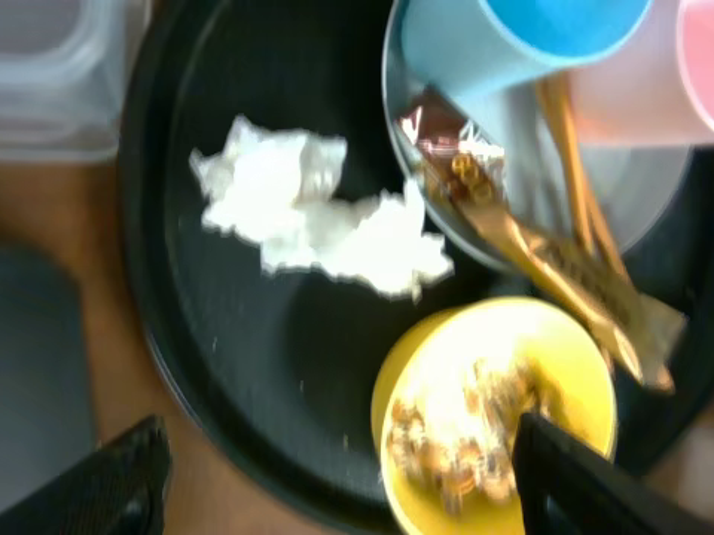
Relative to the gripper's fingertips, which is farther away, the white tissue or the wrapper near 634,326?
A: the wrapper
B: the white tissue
A
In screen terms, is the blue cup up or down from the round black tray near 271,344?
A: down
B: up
B
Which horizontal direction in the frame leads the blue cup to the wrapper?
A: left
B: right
B
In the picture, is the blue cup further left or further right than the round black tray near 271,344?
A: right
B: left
A
